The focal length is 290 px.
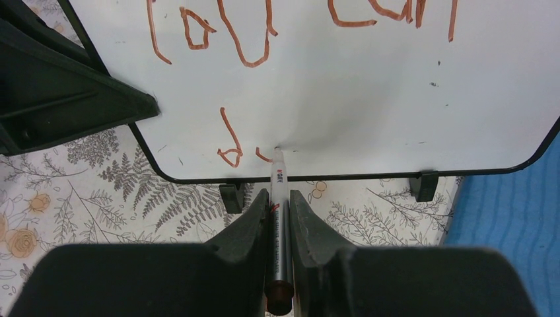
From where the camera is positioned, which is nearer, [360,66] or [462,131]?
[360,66]

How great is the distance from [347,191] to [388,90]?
105 millimetres

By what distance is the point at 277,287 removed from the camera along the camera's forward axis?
9.2 centimetres

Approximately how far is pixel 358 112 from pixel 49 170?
0.996 ft

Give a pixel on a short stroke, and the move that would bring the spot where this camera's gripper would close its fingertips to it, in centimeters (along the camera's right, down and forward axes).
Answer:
[263, 156], offset (-1.5, -2.2, 7.7)

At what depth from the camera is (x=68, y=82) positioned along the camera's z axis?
6.66 inches

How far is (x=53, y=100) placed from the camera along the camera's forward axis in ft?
0.556

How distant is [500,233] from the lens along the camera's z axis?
0.739 feet

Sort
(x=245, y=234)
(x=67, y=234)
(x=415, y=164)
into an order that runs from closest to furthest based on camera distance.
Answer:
(x=245, y=234)
(x=415, y=164)
(x=67, y=234)

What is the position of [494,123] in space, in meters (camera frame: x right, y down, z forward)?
(0.143, -0.026, 0.192)

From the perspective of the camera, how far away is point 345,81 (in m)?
0.180

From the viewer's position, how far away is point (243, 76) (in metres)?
0.181

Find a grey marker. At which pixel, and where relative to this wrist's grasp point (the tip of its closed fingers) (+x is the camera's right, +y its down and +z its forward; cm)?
(278, 218), offset (-0.1, 0.6, -2.9)

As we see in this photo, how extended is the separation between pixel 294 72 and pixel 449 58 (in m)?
0.091

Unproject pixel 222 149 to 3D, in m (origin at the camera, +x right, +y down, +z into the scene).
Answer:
(-0.047, -0.009, 0.223)

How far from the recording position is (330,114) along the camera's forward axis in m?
0.196

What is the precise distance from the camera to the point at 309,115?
198 millimetres

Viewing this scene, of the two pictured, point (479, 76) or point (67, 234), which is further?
point (67, 234)

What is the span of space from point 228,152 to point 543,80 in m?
0.212
